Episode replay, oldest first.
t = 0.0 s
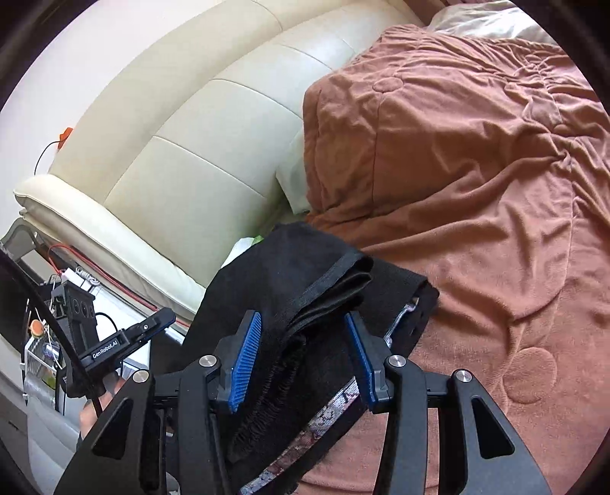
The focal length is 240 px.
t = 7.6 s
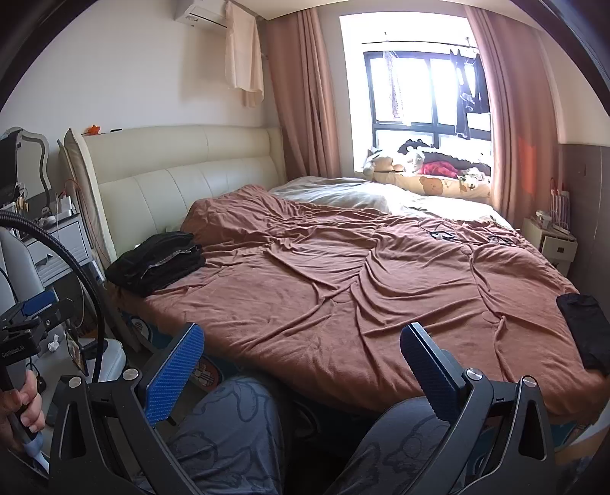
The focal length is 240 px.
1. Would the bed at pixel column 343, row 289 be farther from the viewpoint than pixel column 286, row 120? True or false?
false
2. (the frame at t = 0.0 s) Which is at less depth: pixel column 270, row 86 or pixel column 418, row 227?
pixel column 418, row 227
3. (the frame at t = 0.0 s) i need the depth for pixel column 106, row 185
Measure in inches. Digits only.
15.4
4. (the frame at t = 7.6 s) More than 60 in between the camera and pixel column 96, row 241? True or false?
false
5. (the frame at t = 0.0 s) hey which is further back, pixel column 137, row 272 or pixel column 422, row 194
pixel column 137, row 272
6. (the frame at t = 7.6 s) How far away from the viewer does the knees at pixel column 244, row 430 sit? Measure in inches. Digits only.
10.1
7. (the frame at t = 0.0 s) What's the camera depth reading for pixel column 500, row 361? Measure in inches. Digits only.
5.2
